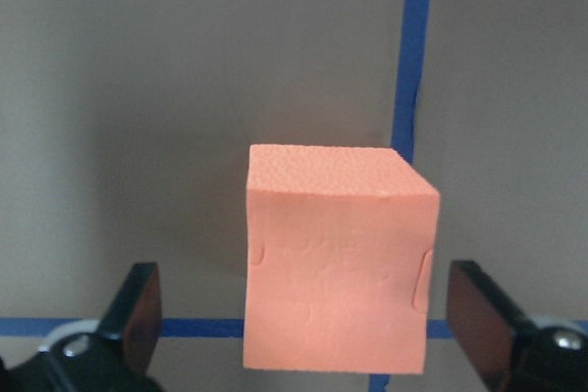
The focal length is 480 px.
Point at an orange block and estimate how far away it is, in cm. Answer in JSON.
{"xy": [343, 218], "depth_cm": 14.4}
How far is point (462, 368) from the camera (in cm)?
23.3
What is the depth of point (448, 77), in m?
0.20
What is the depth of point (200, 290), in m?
0.22
